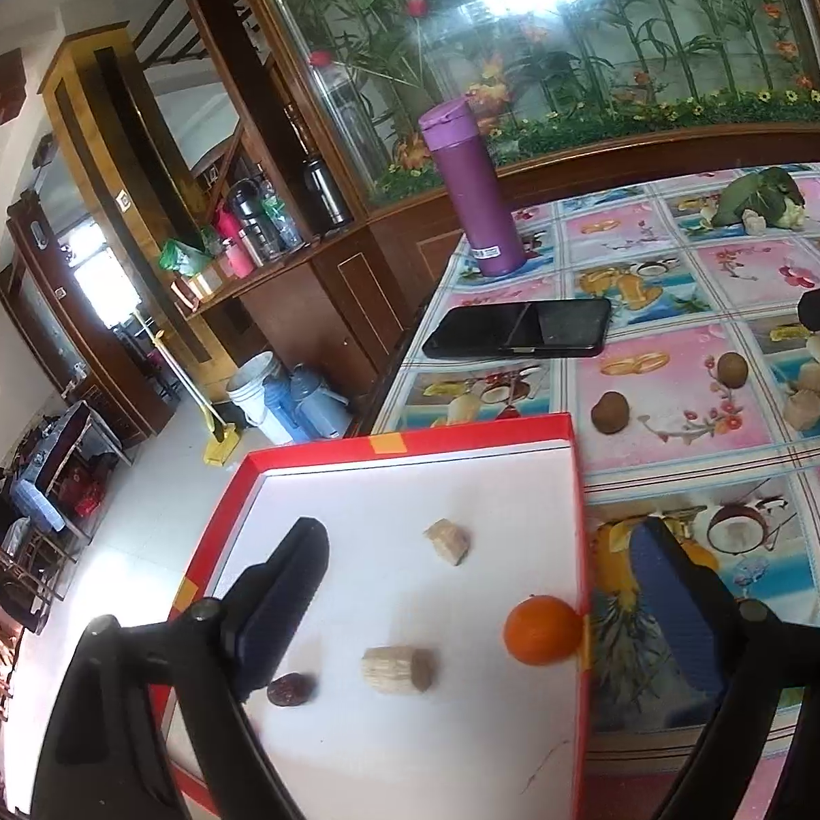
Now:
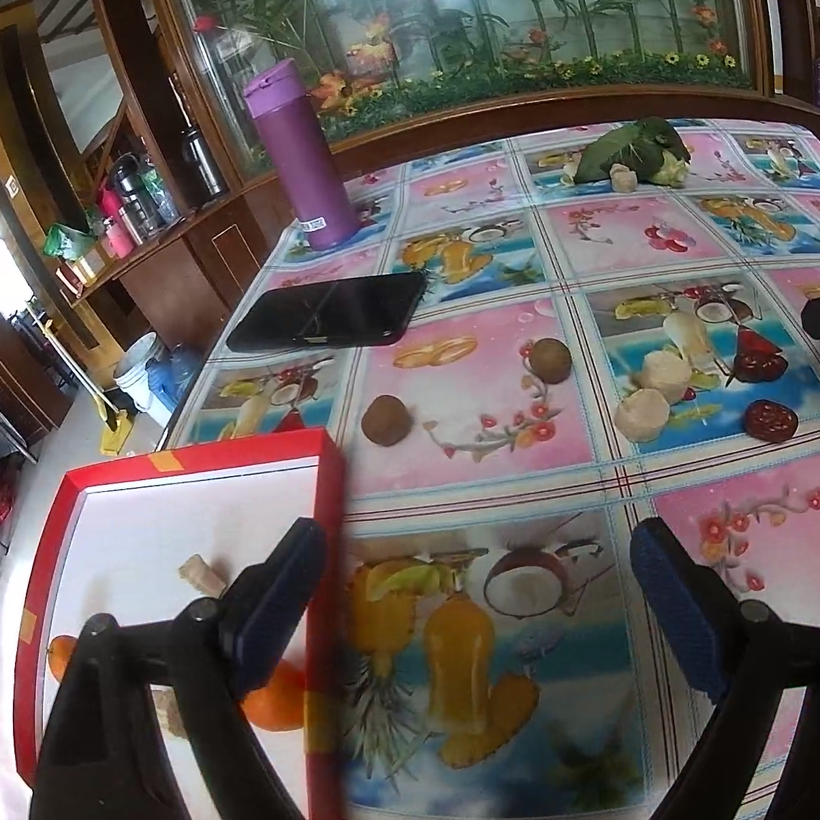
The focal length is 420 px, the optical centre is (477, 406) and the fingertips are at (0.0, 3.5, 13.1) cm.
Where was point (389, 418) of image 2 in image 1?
[615, 411]
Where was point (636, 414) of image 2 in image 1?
[800, 408]
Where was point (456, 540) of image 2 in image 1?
[681, 501]
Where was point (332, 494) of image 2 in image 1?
[576, 469]
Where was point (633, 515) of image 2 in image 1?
[804, 480]
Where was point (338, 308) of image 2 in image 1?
[539, 324]
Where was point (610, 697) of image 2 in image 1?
[804, 607]
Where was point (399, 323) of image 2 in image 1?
[600, 340]
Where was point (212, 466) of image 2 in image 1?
[441, 449]
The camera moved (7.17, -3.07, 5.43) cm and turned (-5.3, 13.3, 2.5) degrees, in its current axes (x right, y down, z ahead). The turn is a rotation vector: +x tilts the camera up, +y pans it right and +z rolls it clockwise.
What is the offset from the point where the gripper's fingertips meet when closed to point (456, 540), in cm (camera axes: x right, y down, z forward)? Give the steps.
In image 1: (681, 501)
Lens distortion: too large to triangulate
Estimated depth ≈ 17.7 cm
Right of the camera ≈ -0.9 cm
Down from the camera ≈ 5.8 cm
Offset = (right, down, depth) - fingertips = (-0.9, 5.8, 17.7) - (0.0, 3.5, 13.1) = (-0.9, 2.3, 4.6) cm
Is that point where the fingertips would close? no
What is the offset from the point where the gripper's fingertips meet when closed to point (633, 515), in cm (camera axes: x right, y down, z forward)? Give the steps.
In image 1: (804, 480)
Lens distortion: too large to triangulate
Estimated depth ≈ 16.6 cm
Right of the camera ≈ 6.6 cm
Down from the camera ≈ 4.6 cm
Offset = (right, down, depth) - fingertips = (6.6, 4.6, 16.6) - (0.0, 3.5, 13.1) = (6.6, 1.1, 3.5) cm
Is that point where the fingertips would close? no
